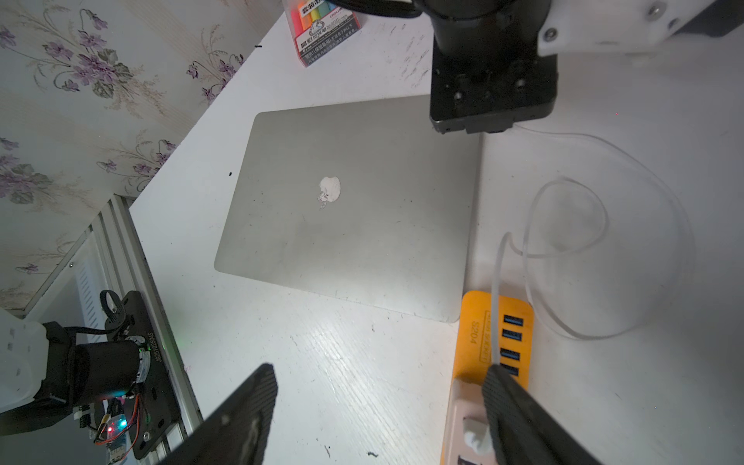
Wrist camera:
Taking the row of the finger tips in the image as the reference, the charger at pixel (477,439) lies below it.
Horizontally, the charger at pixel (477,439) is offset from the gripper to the right.
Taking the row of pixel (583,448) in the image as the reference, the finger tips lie above it.
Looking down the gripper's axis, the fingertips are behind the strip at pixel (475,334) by 3.2in.
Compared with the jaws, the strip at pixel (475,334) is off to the right.
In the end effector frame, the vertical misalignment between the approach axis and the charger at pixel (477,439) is 2.5in down.
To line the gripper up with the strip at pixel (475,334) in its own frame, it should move 3.0in right and 2.5in down.
